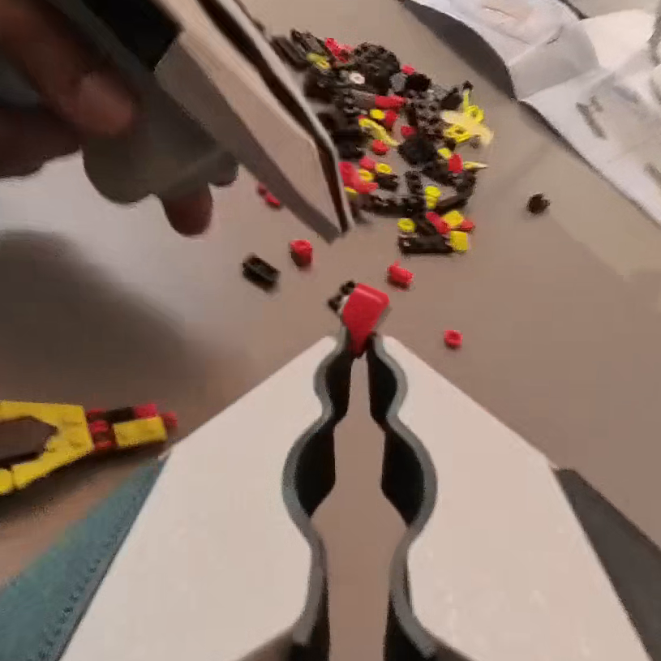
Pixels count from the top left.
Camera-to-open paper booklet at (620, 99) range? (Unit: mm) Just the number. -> 478
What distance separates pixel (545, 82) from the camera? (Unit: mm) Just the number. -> 466
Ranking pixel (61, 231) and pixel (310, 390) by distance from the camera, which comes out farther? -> pixel (61, 231)
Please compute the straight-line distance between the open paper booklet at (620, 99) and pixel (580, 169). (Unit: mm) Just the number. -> 99
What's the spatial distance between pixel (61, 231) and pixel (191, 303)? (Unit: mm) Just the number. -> 63
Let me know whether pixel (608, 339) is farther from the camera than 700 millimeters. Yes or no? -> No
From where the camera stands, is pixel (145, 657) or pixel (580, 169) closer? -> pixel (145, 657)
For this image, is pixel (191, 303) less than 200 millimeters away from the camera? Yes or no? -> No
